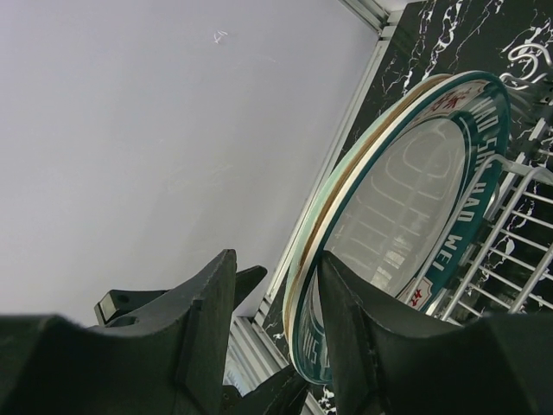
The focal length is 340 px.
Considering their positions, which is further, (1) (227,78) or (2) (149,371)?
(1) (227,78)

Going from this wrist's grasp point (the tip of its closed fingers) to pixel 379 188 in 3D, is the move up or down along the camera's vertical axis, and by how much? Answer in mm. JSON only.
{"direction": "up", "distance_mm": 32}

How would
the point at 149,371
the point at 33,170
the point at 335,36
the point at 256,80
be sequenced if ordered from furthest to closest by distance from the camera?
the point at 335,36 > the point at 256,80 > the point at 33,170 > the point at 149,371

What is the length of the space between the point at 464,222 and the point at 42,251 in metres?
0.609

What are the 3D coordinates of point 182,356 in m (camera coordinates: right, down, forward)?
(-0.020, 0.030, 0.069)

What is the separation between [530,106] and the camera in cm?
41.9

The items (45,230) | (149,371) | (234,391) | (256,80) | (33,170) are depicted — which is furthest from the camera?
(256,80)

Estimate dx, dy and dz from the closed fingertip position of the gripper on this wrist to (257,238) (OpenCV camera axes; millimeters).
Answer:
(-49, 41, 611)

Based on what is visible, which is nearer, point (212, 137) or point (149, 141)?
point (149, 141)

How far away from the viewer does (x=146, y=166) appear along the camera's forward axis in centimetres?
58.2

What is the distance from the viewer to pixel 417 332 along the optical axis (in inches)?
2.41

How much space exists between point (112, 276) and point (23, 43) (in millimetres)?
390

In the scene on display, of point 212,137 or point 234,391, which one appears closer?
point 234,391

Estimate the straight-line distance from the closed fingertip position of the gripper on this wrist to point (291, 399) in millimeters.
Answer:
126

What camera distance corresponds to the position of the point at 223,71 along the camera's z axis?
0.584m

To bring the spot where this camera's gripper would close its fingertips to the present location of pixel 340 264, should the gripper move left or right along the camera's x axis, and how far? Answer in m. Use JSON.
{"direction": "right", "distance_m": 0.023}

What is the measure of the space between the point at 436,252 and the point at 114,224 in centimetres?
53.1

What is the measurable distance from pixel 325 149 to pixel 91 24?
0.478 metres

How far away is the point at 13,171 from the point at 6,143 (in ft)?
0.134

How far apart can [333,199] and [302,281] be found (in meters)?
0.036

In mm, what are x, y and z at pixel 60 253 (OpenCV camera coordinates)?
(-371, 72, 567)

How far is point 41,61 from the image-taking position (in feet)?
1.507

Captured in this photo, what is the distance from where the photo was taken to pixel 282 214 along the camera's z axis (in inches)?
30.33

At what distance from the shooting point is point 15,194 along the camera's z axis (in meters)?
0.501

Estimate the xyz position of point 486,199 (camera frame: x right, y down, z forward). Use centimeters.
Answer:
(14.8, -0.9, 24.1)

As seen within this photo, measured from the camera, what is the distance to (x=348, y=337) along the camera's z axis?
85 mm

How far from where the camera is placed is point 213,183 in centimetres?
65.7
